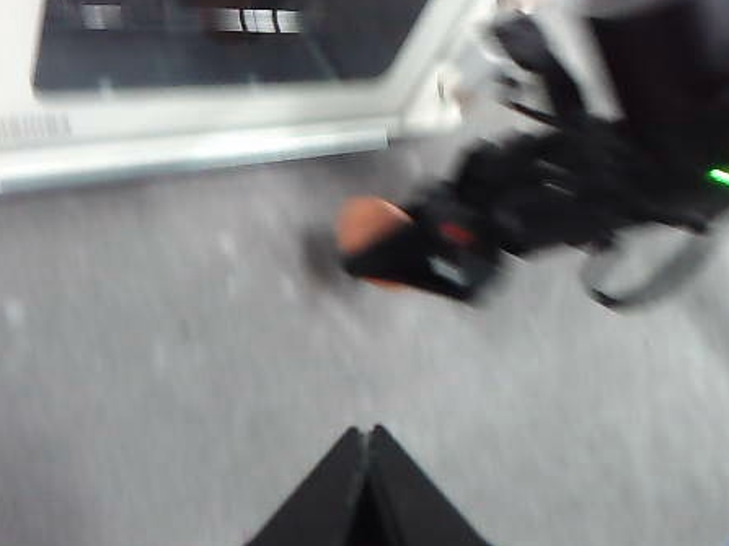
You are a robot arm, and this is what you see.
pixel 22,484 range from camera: 31.0 cm.
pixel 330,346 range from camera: 42.6 cm.
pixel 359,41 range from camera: 43.5 cm.
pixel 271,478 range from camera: 36.1 cm.
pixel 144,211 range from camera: 42.7 cm.
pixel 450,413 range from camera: 43.5 cm.
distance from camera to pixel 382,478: 10.0 cm.
